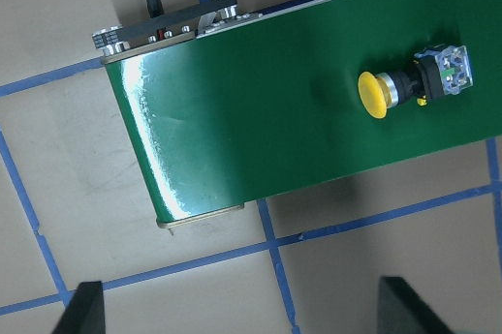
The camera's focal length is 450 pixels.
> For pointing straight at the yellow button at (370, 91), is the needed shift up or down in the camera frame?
up
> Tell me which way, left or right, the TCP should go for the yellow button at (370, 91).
right
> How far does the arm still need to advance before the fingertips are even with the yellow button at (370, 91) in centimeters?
20.2
